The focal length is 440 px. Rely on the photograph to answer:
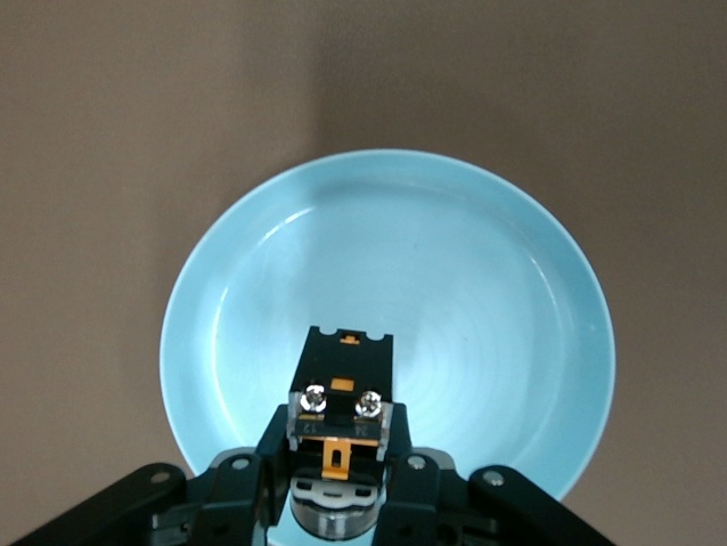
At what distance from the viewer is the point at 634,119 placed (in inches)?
6.88

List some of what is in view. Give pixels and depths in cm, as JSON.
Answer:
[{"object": "blue plate", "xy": [512, 285], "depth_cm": 18.5}, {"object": "orange switch", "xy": [342, 392], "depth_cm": 12.2}]

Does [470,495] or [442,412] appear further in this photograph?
[442,412]

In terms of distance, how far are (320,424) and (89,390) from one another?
0.144 metres

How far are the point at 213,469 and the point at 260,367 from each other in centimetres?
7.3

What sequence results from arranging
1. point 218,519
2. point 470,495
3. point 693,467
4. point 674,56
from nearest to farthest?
point 218,519 < point 470,495 < point 674,56 < point 693,467

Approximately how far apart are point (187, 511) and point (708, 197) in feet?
0.716

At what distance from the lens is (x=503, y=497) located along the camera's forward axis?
0.101 meters

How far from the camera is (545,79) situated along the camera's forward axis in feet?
0.566

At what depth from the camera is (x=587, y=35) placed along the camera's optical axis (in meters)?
0.169

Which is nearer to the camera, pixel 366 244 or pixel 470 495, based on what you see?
pixel 470 495

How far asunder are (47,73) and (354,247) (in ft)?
0.464

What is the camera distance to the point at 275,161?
182 millimetres

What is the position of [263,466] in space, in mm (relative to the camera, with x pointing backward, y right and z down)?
(-117, -27, 52)

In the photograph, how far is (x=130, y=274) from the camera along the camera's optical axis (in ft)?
0.634

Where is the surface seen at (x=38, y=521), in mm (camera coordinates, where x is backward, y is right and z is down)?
(-221, -163, 125)

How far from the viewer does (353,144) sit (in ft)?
0.590

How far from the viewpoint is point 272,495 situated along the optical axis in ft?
0.406
